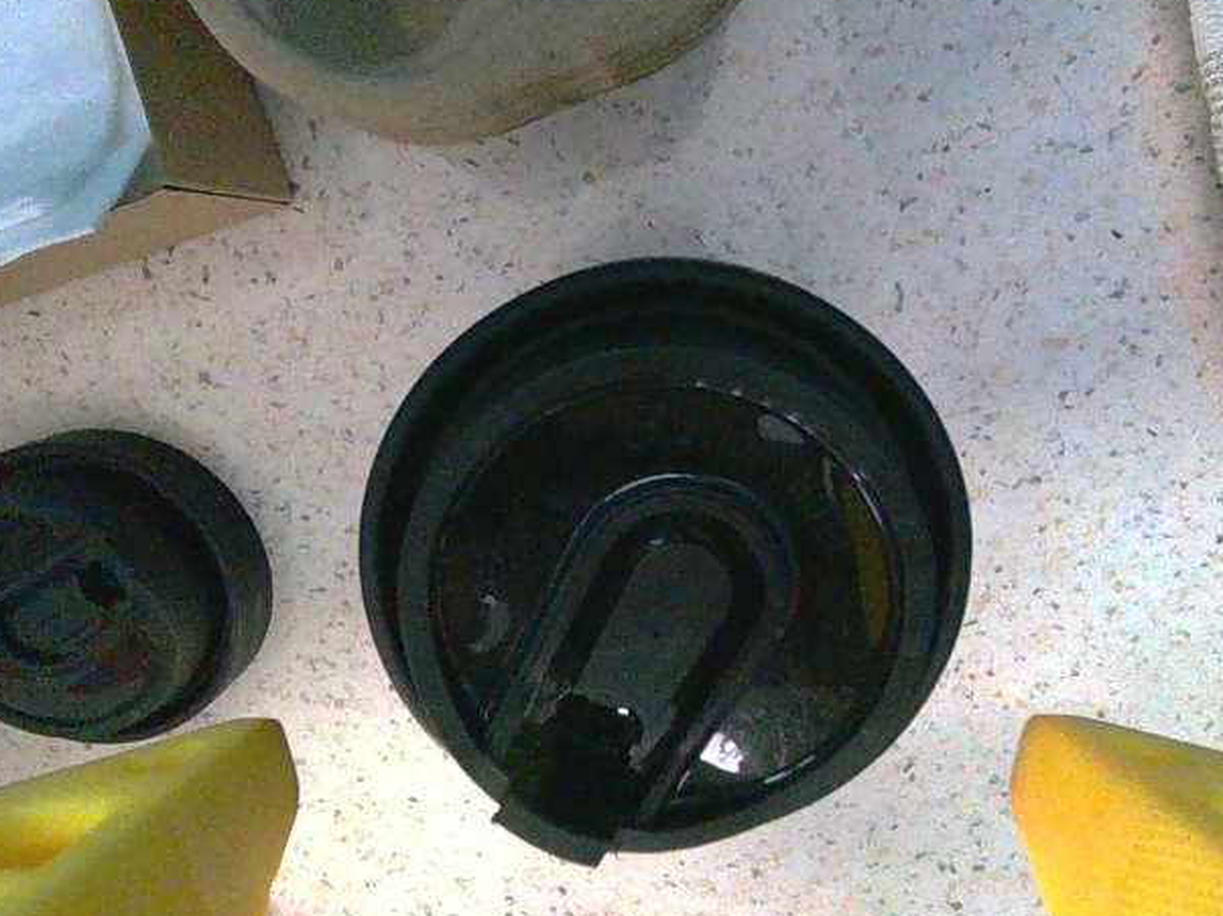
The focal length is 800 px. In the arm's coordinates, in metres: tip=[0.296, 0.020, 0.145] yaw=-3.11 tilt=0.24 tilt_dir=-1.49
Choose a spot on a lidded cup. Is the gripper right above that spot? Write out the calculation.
Lidded cup: pixel (661, 549)
Spot straight below the gripper: (653, 692)
Gap right in the picture ≈ 0.001 m
Gap up in the picture ≈ 0.022 m
Picture right, in the arm's axes = (cos(yaw), sin(yaw)) = (cos(-3.11), sin(-3.11)) = (-1.000, -0.032)
Picture up, in the arm's axes = (-sin(yaw), cos(yaw)) = (0.032, -1.000)
Move = gap right · picture right + gap up · picture up = 0.001 · (-1.000, -0.032) + 0.022 · (0.032, -1.000) = (0.000, -0.022) m
Target = tip + move = (0.296, 0.020) + (0.000, -0.022) = (0.296, -0.002) m
Length of the move = √(0.000² + (-0.022)²) = 0.022 m
Lined up (within 0.02 m)? 0.022 ≥ 0.02, so no
